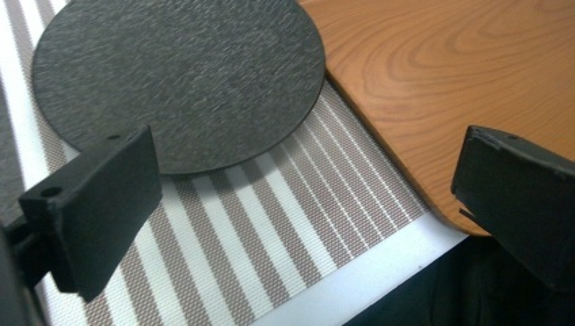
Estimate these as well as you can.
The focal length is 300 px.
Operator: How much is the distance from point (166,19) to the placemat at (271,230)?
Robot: approximately 19 centimetres
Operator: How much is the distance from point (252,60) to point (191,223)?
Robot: approximately 13 centimetres
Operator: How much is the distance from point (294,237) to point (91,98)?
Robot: approximately 17 centimetres
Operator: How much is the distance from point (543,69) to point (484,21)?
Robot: approximately 7 centimetres
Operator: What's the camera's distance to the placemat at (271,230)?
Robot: approximately 19 centimetres
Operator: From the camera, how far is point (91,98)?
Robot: approximately 20 centimetres
